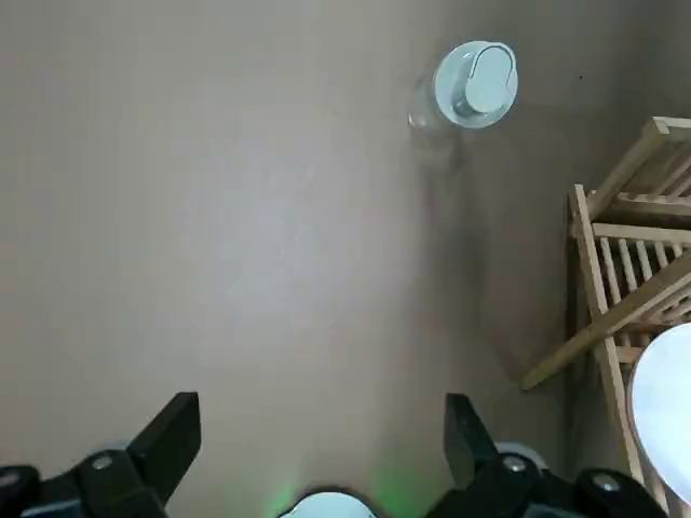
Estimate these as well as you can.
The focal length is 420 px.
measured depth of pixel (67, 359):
63 cm
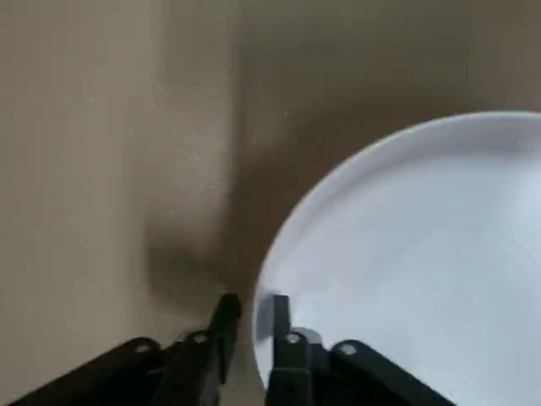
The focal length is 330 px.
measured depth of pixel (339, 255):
14 cm
